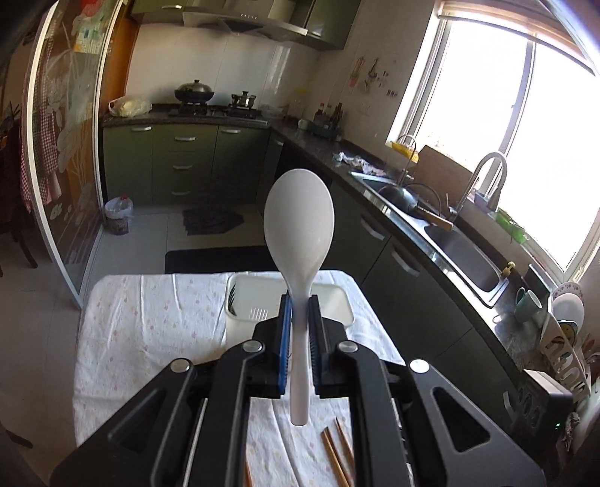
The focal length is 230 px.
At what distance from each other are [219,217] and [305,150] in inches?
39.25

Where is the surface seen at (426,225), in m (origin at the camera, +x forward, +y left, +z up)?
(0.789, -0.492, 0.078)

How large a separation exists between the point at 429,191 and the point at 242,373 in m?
1.231

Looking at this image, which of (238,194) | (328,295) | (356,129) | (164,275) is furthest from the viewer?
(238,194)

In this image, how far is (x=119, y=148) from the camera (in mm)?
1146

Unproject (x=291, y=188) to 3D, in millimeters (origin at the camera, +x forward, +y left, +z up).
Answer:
(119, 4, 30)

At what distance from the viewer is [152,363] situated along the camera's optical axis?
26.5 cm

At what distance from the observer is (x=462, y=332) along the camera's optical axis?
0.494 m

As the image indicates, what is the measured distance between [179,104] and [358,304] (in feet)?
6.853

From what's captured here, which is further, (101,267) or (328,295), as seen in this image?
(101,267)

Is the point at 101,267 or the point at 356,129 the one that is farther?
the point at 356,129

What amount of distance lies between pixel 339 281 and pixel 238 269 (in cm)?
102.3

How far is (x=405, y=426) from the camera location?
0.051 metres

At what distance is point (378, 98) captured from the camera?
1333mm

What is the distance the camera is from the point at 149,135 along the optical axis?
3.952 ft

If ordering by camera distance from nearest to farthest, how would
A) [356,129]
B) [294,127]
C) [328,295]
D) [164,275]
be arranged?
[328,295] → [164,275] → [356,129] → [294,127]

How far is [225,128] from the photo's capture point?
56.42 inches

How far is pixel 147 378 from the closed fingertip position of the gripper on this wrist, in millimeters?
296

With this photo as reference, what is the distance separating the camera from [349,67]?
4.856 ft

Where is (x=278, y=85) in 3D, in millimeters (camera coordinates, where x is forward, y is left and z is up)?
(1820, 192, 1539)

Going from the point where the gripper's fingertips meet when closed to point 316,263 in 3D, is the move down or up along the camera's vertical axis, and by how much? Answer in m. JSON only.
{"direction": "up", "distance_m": 0.025}

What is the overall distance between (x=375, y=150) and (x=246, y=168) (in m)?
0.990

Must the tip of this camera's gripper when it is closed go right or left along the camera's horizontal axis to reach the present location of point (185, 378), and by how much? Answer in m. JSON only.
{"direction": "left", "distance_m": 0.036}

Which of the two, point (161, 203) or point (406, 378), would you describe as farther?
point (161, 203)

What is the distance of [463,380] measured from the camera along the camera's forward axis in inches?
18.23

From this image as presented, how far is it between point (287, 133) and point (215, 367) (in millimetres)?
1590

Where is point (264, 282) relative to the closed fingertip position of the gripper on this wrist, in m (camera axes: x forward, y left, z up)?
(0.138, 0.039, -0.008)
